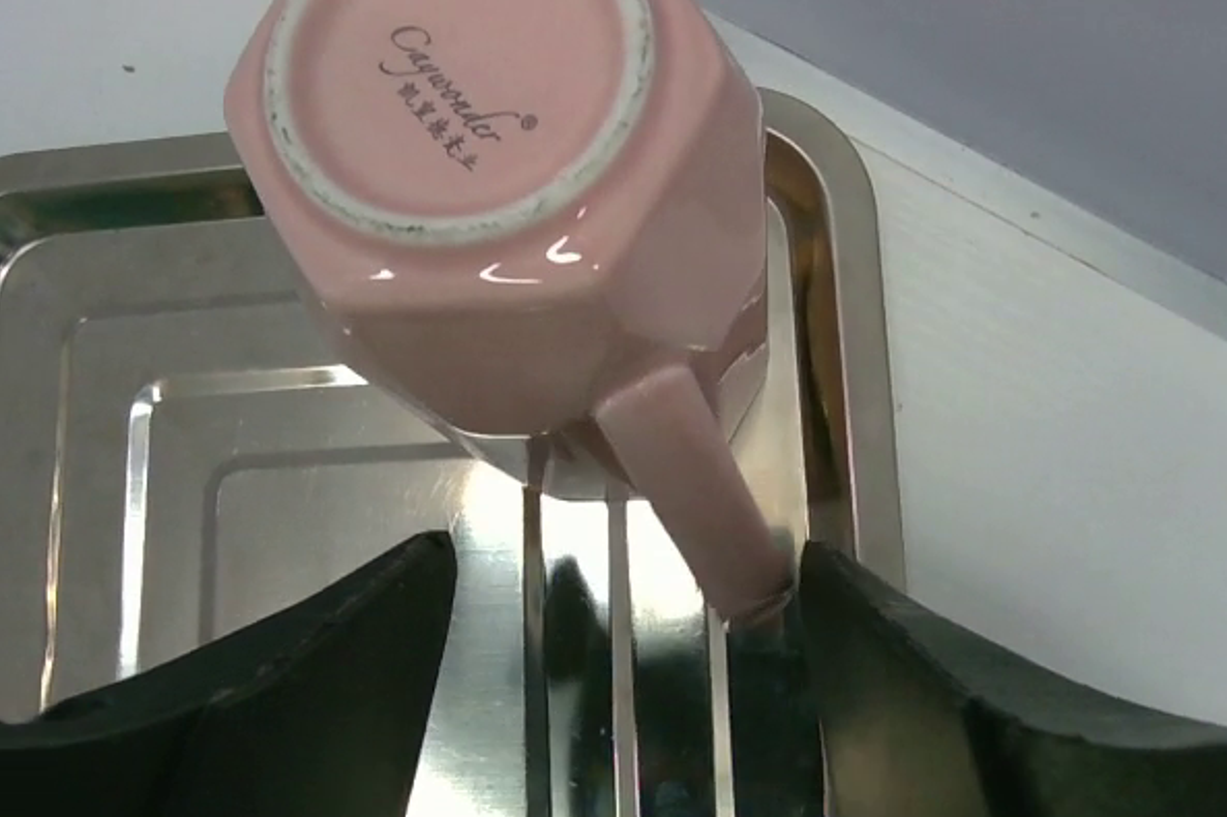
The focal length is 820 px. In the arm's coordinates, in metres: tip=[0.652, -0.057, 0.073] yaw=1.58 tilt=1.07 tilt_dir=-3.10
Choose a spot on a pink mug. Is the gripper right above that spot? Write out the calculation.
Pink mug: pixel (489, 203)
Spot straight below the gripper: (645, 568)
Offset right in the image: about -0.009 m
Offset up in the image: about 0.035 m
Image right, in the arm's axes = (cos(yaw), sin(yaw)) = (cos(1.58), sin(1.58)) = (-0.009, 1.000)
Image up, in the arm's axes = (-sin(yaw), cos(yaw)) = (-1.000, -0.009)
Move = offset right * image right + offset up * image up = -0.009 * (-0.009, 1.000) + 0.035 * (-1.000, -0.009) = (-0.035, -0.009) m
Goal = tip + move = (0.652, -0.057) + (-0.035, -0.009) = (0.617, -0.066) m
Length of the move = sqrt((-0.035)^2 + (-0.009)^2) = 0.036 m
Lined up (within 0.02 m)? 0.036 >= 0.02, so no
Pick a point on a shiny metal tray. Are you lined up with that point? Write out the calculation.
Shiny metal tray: pixel (114, 367)
Spot straight below the gripper: (645, 568)
Offset right in the image: about -0.148 m
Offset up in the image: about 0.054 m
Image right, in the arm's axes = (cos(yaw), sin(yaw)) = (cos(1.58), sin(1.58)) = (-0.009, 1.000)
Image up, in the arm's axes = (-sin(yaw), cos(yaw)) = (-1.000, -0.009)
Move = offset right * image right + offset up * image up = -0.148 * (-0.009, 1.000) + 0.054 * (-1.000, -0.009) = (-0.053, -0.148) m
Goal = tip + move = (0.652, -0.057) + (-0.053, -0.148) = (0.599, -0.205) m
Length of the move = sqrt((-0.053)^2 + (-0.148)^2) = 0.157 m
Lined up (within 0.02 m)? 0.157 >= 0.02, so no
